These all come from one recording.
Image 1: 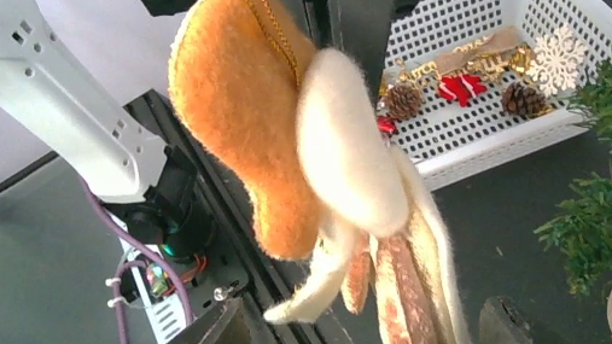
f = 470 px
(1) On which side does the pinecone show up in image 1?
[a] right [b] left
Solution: a
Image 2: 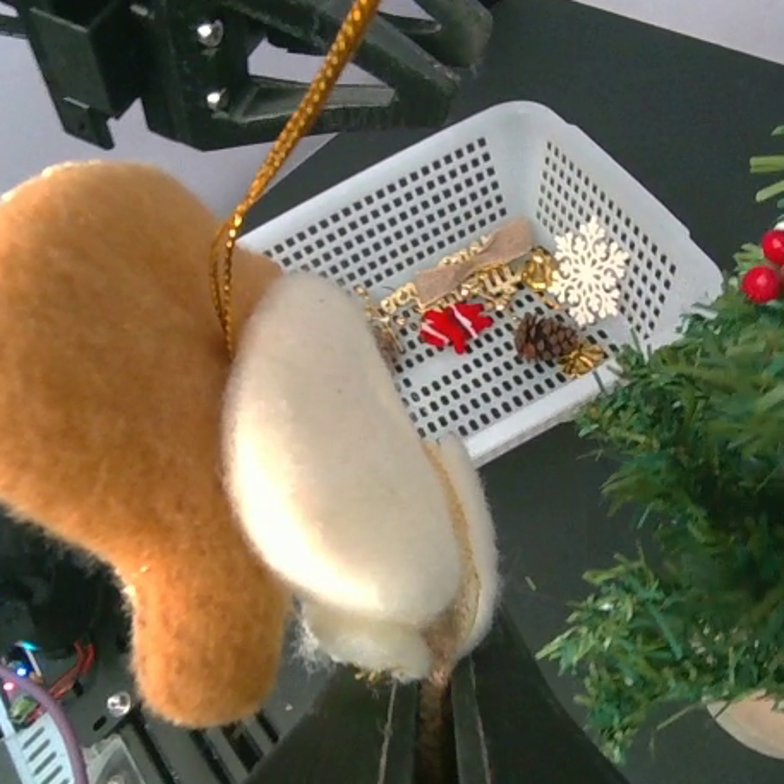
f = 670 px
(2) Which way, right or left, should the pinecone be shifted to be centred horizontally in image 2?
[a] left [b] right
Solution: a
